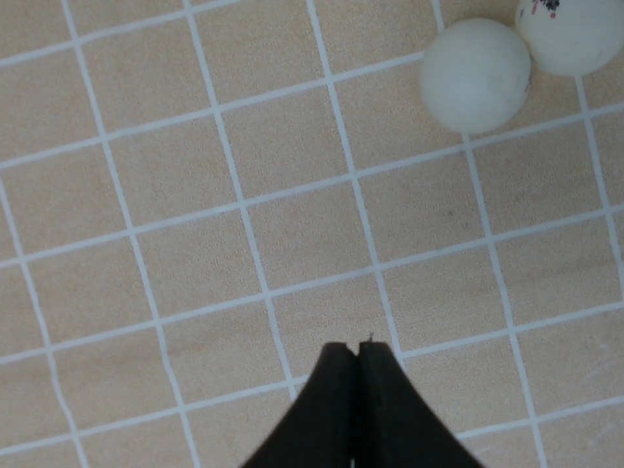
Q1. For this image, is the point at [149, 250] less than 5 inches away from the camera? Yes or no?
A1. No.

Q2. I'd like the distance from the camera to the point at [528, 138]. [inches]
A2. About 9.1 inches.

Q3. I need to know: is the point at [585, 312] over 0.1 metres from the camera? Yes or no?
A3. Yes.

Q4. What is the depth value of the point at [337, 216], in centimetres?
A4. Somewhere near 24.0 centimetres.

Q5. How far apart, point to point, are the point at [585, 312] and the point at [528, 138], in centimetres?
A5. Approximately 7.5 centimetres.

